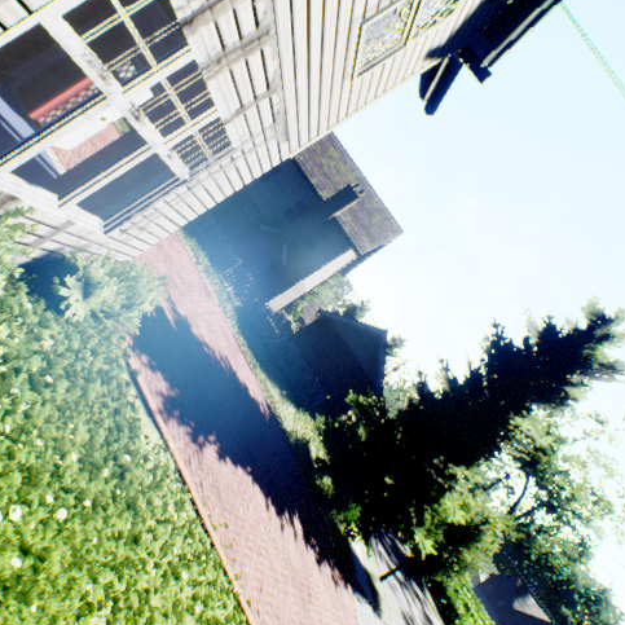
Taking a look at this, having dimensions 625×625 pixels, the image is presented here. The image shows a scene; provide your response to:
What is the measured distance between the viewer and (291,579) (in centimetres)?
973

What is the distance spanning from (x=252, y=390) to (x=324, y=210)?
12.3m

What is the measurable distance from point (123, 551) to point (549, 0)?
847cm

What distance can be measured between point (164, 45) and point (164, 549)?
8087 millimetres

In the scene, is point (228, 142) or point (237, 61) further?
point (228, 142)

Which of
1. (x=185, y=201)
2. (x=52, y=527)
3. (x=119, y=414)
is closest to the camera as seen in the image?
(x=52, y=527)

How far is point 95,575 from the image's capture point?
12.3 feet

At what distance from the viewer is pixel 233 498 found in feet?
27.4

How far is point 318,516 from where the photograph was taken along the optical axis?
632 inches

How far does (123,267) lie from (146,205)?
1.22 m

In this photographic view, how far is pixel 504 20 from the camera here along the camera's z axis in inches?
235

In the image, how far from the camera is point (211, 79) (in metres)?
3.42

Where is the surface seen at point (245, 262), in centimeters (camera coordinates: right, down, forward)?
(-393, -297, 2329)

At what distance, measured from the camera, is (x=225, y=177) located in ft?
17.8

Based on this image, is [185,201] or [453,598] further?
[453,598]

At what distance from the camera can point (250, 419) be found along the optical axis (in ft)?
41.4

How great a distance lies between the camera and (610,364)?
17.0 metres

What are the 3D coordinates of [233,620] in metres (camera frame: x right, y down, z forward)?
(-1.14, 4.25, 6.12)

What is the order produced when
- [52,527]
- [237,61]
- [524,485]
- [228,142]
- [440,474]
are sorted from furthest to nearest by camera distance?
[524,485] > [440,474] > [228,142] > [237,61] > [52,527]

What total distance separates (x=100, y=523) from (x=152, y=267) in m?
7.69

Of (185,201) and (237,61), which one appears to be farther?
(185,201)

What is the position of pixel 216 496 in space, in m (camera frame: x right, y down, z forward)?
(-1.75, 3.24, 7.60)

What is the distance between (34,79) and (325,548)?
1538cm
